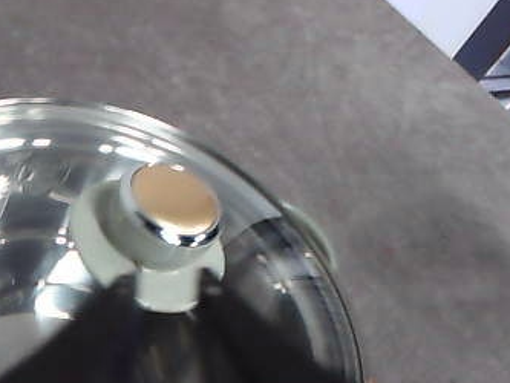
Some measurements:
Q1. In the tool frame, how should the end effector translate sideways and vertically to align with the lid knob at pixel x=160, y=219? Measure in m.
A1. Left by 0.003 m, then down by 0.049 m.

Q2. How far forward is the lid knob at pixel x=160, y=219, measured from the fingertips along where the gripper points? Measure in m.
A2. 0.131 m.

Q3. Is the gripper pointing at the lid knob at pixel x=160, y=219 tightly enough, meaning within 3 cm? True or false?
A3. False.

